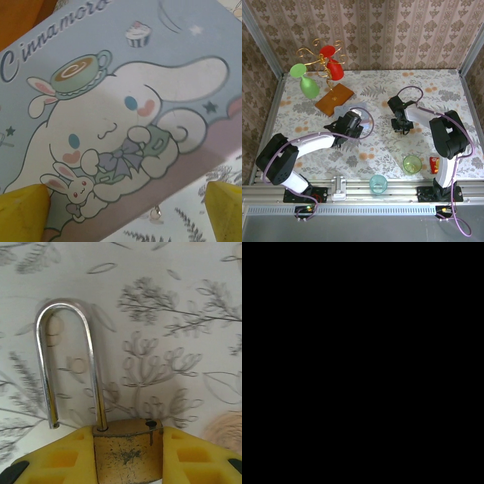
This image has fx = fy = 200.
Input: How far is the padlock located at 125,446 from me, looking through this camera?
Output: Approx. 7.9 cm
